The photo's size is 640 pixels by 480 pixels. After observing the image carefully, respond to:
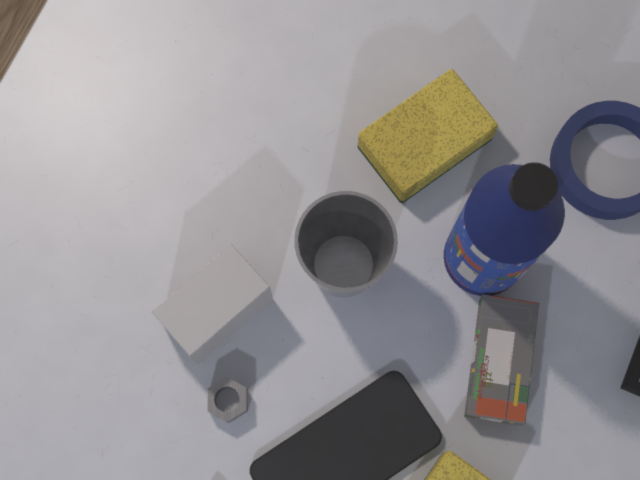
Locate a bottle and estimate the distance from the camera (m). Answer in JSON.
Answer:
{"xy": [504, 228], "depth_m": 0.725}

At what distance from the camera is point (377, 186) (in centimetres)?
91.6

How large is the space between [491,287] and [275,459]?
0.742 feet

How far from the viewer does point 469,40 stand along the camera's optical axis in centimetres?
94.8

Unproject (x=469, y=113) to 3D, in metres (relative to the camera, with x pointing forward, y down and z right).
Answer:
(0.895, -0.109, 0.128)

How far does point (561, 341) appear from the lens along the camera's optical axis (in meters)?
0.89

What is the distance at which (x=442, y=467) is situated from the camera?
0.82 m

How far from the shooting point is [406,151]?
0.89 metres

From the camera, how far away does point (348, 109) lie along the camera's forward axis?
93.3 centimetres

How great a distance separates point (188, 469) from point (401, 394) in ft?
0.61

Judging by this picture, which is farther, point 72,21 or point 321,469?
point 72,21

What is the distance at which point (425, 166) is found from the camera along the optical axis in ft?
2.90

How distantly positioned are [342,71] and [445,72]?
9.6 centimetres

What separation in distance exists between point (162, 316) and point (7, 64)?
109.6cm

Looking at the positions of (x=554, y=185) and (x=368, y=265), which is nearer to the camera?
(x=554, y=185)

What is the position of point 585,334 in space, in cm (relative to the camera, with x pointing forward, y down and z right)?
(88.6, 8.0, 22.6)

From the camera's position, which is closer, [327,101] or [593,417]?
[593,417]

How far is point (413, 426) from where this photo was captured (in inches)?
33.87
